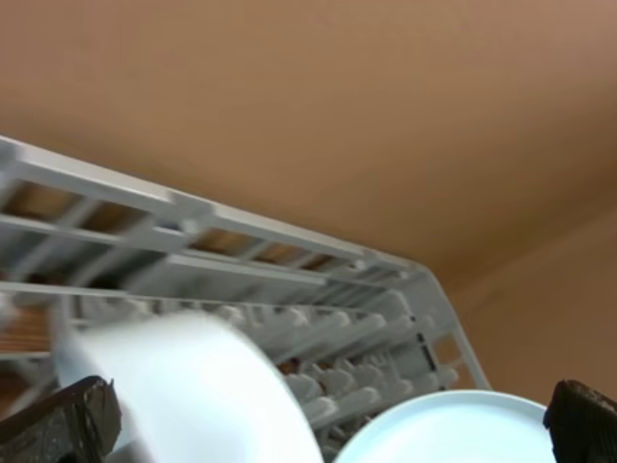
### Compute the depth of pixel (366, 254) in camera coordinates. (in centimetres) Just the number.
39.0

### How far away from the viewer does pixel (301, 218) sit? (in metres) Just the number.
0.311

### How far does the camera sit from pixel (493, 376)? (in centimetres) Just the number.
56.5

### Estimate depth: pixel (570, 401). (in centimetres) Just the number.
8.5

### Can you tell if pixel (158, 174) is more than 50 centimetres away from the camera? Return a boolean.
false

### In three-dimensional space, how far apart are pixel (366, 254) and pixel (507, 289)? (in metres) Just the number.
0.282

